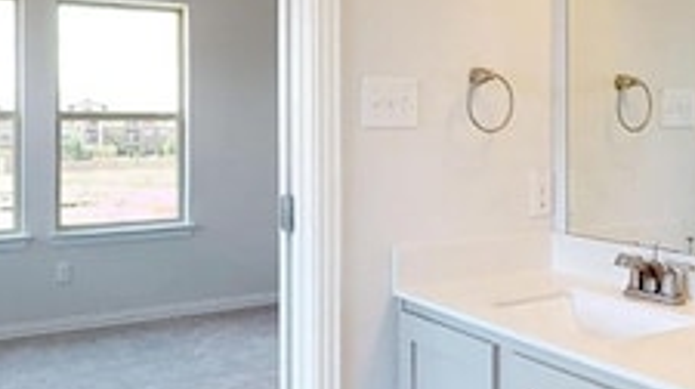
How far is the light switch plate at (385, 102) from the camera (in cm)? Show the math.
Edge pixels: (359, 102), (418, 102)
Real size ≈ 14.7 cm
Size in the image = 418 − 359 = 59 px
Focal length ≈ 790 px
Depth = focal length × real size ÷ size in the image = 790 × 14.7 ÷ 59 = 196.8 cm
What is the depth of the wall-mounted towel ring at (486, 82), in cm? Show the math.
Edge pixels: (490, 67), (490, 135)
Real size ≈ 18.3 cm
Size in the image = 135 − 67 = 68 px
Depth = focal length × real size ÷ size in the image = 790 × 18.3 ÷ 68 = 212.6 cm
